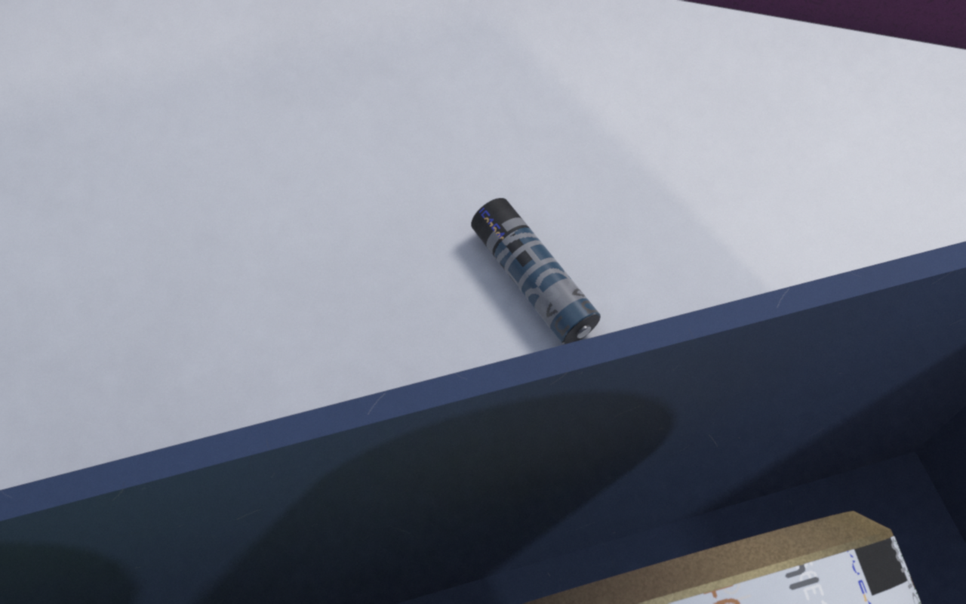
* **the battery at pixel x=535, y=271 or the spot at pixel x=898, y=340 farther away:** battery at pixel x=535, y=271
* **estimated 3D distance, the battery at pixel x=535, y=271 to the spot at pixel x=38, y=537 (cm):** 17.0
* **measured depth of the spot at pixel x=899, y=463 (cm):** 27.4
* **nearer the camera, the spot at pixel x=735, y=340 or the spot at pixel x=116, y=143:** spot at pixel x=735, y=340
